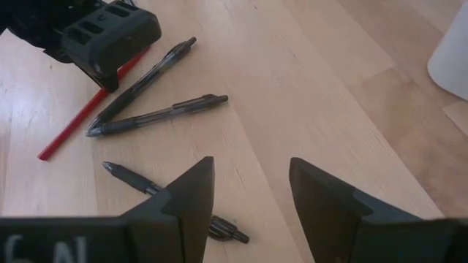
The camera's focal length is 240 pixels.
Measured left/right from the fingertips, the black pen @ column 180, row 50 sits 6.6 cm left.
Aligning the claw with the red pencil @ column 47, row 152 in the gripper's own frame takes 19.6 cm left and 4.5 cm down.
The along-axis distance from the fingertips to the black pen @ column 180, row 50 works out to 16.5 cm.
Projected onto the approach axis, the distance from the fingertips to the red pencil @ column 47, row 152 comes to 11.5 cm.
